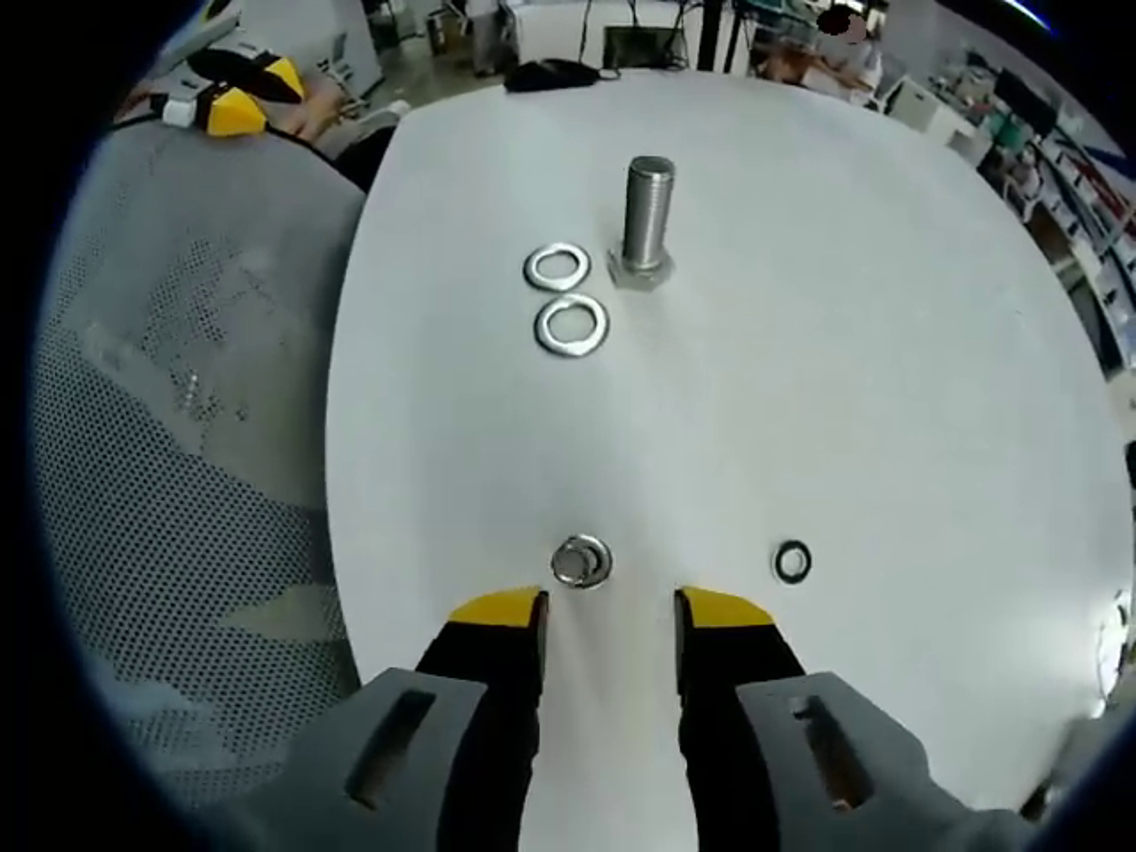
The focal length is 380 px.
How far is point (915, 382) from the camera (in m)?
0.164
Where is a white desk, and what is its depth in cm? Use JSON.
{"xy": [888, 354], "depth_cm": 17.0}
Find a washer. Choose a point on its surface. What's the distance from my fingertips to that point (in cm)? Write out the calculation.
Where the fingertips would meet: pixel (627, 582), depth ≈ 12.8 cm
Washer: pixel (579, 561), depth ≈ 13.8 cm
Forward = object depth - fingertip depth = 13.8 - 12.8 = 1.0 cm
Right of the fingertips ≈ -1.8 cm
Down from the fingertips ≈ -0.5 cm
Total distance = √(forward² + right² + down²) = √(1.0² + (-1.8)² + (-0.5)²) = 2.1 cm
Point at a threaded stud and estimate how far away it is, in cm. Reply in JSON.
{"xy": [648, 217], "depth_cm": 14.4}
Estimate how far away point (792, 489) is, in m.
0.146
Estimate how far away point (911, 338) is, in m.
0.175
